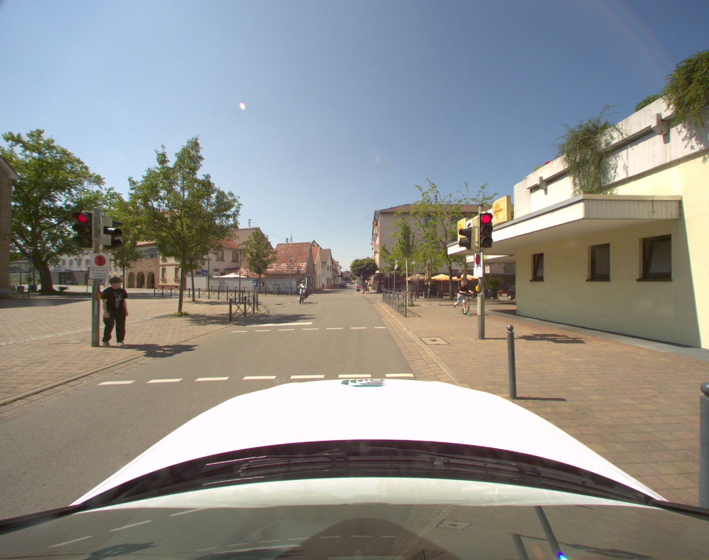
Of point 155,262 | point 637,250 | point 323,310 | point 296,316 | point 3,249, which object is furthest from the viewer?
point 155,262

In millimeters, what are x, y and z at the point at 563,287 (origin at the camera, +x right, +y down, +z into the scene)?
(6572, 297, 8562)

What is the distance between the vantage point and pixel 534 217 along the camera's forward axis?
273 inches

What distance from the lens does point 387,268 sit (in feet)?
111

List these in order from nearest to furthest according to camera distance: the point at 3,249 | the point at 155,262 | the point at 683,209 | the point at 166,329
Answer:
the point at 683,209 → the point at 166,329 → the point at 3,249 → the point at 155,262

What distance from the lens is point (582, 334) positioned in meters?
6.48

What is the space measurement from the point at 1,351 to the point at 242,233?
46629 millimetres

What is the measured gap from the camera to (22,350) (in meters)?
5.93

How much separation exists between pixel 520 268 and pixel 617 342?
5284mm

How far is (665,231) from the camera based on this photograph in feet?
19.1

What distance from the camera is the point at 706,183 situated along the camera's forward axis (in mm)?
5153

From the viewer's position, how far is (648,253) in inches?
248

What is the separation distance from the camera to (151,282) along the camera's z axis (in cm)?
4534

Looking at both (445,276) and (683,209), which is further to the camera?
(445,276)

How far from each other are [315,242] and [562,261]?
62671 millimetres

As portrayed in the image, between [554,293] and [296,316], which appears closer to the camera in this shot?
[554,293]

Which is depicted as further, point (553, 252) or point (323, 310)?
point (323, 310)

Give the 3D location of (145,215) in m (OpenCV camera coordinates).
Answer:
(-9.41, -2.76, 11.69)

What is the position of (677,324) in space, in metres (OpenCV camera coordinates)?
(6.71, 0.97, 5.60)

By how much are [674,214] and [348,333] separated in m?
7.81

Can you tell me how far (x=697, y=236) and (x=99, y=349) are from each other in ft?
42.5

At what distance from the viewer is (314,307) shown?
16.6 m

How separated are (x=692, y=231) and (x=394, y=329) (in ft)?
22.1
